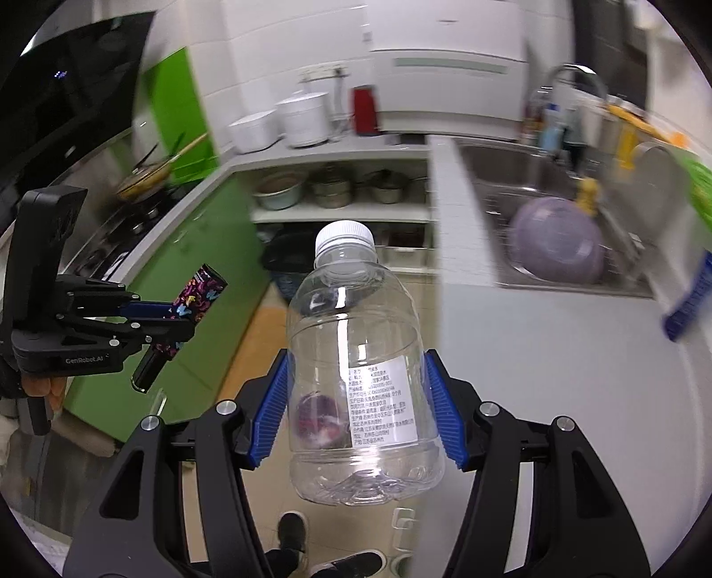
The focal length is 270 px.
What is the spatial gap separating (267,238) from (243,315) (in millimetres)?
460

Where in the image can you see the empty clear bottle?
(356,378)

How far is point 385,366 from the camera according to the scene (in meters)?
0.09

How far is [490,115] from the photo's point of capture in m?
0.75

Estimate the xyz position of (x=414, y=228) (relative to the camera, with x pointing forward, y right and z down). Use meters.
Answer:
(1.539, 0.338, -0.349)

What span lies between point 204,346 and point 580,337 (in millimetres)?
1276

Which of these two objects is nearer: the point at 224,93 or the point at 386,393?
the point at 386,393

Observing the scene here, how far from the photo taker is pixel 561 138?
0.60 meters

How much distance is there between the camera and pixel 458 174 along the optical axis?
2.074ft

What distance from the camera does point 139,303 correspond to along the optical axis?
166mm

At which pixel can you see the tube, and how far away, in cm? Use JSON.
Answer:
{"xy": [187, 311], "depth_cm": 18.0}

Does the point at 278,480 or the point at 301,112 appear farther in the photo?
the point at 301,112

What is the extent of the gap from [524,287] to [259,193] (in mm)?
1348

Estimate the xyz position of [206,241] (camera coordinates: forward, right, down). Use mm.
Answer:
(1036, -638, -204)

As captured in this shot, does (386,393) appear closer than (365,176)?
Yes

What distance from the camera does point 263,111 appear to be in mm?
1213

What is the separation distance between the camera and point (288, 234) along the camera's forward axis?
1.35m

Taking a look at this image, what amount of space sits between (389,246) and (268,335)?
798 millimetres

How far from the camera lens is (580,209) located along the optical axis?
1.192ft
